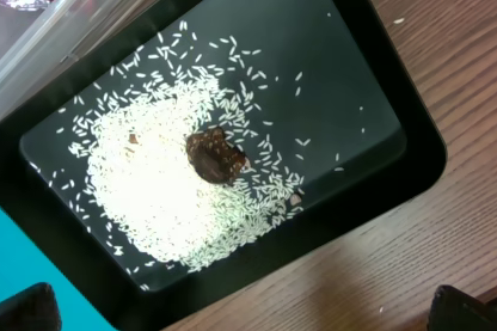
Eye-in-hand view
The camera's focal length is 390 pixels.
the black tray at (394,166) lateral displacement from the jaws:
right: 4.3 inches
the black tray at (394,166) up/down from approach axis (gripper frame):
down: 1.9 inches
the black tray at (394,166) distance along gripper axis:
7.2 inches
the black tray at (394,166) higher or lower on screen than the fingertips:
higher
